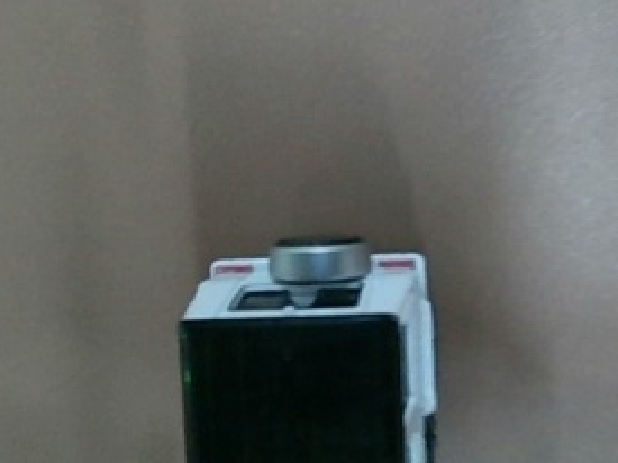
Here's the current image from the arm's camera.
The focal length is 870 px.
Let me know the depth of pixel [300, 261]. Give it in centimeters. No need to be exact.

roughly 17 cm

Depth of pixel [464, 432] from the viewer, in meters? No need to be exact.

roughly 0.21 m

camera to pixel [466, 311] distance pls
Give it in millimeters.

roughly 210 mm

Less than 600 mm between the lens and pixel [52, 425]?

yes

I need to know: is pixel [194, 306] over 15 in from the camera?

no

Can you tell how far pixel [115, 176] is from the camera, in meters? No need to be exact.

roughly 0.22 m

